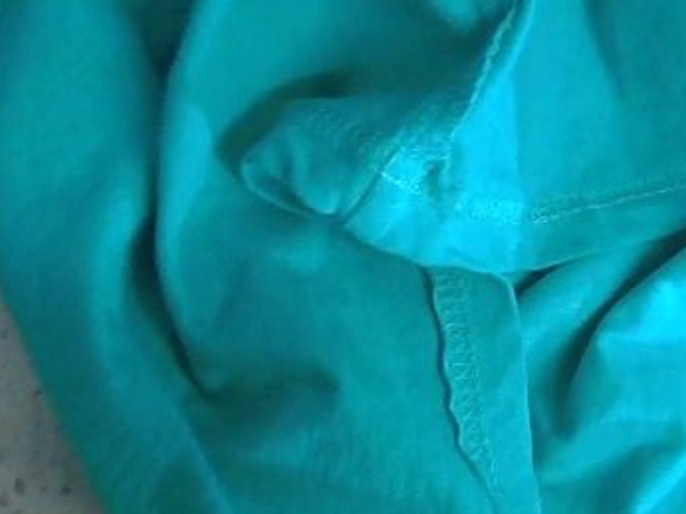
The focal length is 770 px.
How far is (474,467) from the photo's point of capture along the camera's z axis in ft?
0.52

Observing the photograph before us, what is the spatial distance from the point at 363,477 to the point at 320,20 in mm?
85

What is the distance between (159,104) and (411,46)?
0.05m

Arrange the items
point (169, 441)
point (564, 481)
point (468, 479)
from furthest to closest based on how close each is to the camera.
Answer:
point (564, 481)
point (468, 479)
point (169, 441)

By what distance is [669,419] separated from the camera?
176mm

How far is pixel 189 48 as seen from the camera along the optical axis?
0.434 ft

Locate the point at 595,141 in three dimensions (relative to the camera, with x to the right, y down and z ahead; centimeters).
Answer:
(6.0, -2.7, 18.6)

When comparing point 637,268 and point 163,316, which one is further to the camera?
point 637,268

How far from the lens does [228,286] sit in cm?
14.7

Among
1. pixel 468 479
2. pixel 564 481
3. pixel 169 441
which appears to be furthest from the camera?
pixel 564 481

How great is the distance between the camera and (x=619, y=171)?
0.604 ft

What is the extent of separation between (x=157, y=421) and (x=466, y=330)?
0.227 ft

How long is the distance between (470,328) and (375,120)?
0.06 meters

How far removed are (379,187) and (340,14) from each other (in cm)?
3.3

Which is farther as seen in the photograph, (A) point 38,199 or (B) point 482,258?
(B) point 482,258

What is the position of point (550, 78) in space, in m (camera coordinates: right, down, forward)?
(0.049, -0.042, 0.186)

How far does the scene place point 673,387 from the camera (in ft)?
0.58

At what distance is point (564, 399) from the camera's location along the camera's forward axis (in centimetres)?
17.9

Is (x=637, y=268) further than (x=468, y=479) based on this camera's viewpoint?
Yes

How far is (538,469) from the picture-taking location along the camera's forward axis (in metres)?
0.18

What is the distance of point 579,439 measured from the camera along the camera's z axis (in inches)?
6.97

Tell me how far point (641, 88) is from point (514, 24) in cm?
7.3

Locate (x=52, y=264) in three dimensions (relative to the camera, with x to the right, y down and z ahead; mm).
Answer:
(-52, 1, 136)
